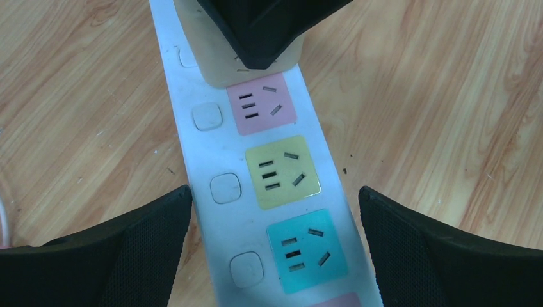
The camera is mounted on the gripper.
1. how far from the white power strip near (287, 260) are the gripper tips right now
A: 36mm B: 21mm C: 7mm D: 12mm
A
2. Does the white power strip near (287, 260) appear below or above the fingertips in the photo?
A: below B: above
A
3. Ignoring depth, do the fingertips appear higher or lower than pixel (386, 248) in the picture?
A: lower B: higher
B
